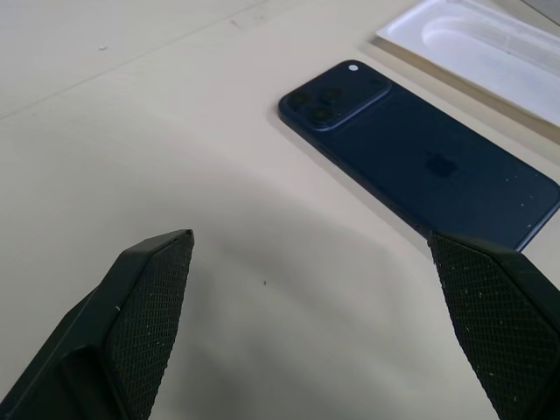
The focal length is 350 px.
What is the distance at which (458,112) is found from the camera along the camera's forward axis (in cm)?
21.6

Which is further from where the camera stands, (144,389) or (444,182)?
(444,182)

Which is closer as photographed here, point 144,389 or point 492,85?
point 144,389

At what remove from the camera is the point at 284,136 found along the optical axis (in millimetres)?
206

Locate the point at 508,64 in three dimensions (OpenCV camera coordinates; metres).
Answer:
(0.161, -0.104, 0.239)

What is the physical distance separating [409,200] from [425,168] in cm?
2.4

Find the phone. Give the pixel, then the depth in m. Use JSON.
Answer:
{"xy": [419, 166], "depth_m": 0.180}

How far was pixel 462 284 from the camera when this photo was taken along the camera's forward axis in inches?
3.28

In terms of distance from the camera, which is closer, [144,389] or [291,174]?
[144,389]

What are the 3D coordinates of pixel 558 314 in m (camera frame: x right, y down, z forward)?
(0.052, 0.019, 0.063)

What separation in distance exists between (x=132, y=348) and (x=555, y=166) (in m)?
0.230

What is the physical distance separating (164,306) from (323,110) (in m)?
0.156

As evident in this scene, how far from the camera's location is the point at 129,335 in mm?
63

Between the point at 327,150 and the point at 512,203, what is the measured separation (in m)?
0.096

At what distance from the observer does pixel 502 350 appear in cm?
7.0

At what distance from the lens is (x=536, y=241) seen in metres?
0.169

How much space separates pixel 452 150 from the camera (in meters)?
0.186

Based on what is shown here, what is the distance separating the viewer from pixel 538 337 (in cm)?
6.0
